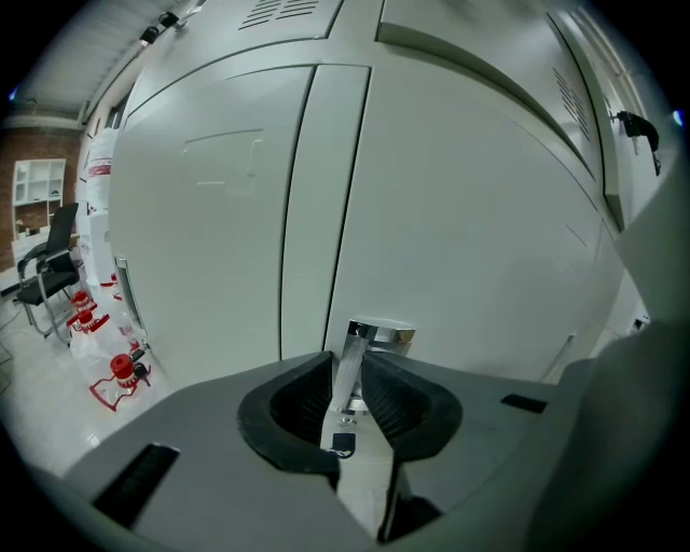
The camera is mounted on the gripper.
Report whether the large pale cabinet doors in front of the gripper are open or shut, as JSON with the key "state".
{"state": "shut"}
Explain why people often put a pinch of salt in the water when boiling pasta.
Salt seasons the pasta as it absorbs the water.
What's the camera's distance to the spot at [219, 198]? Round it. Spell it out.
ten centimetres
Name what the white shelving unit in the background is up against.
a brick wall
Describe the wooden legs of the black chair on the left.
The black chair's legs are not wooden; they are shiny metal.
